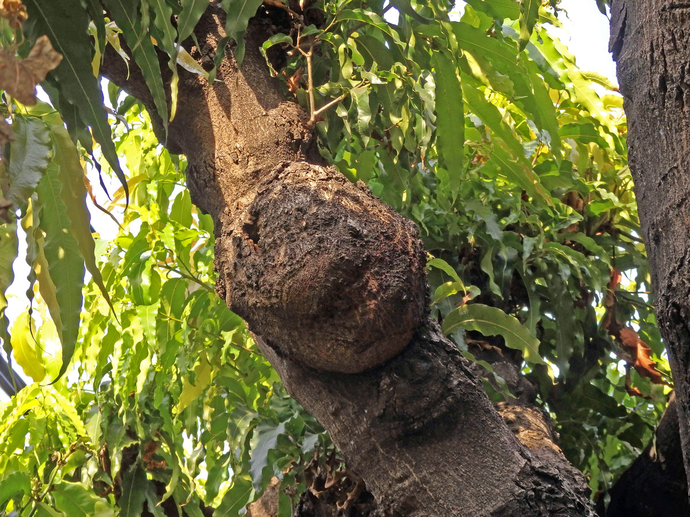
the depth at the thin twig located at column 310, row 85?
A: 110.0 centimeters
B: 73.0 centimeters
C: 165.8 centimeters
D: 48.4 centimeters
Answer: A
which one closer to camera, the green leaf located at column 61, row 261 or the dried brown leaf located at column 640, row 355?
A: the dried brown leaf
B: the green leaf
Answer: B
What would you say the width of the thin twig located at column 310, row 85 is (centimeters)?
Answer: 0.7 centimeters
How wide should I open the fingers to get around the dried brown leaf located at column 640, row 355?
A: 6.8 centimeters
B: 3.4 centimeters
Answer: B
